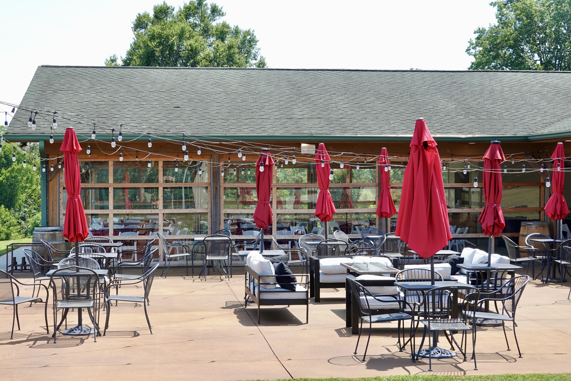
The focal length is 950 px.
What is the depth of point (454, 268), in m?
14.73
